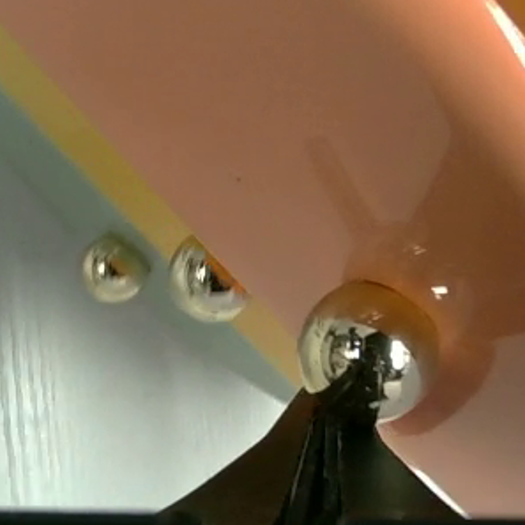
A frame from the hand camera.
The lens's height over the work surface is 29.3 centimetres.
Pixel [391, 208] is 21.7 centimetres above the work surface.
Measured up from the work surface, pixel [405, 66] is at 23.4 centimetres.
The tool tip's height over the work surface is 17.5 centimetres.
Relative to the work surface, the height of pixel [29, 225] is 0.0 centimetres.
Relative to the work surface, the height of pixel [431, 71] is 23.6 centimetres.
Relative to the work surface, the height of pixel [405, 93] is 23.2 centimetres.
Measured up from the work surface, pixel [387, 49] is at 23.2 centimetres.
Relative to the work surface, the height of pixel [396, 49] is 23.4 centimetres.
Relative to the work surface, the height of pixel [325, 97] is 21.8 centimetres.
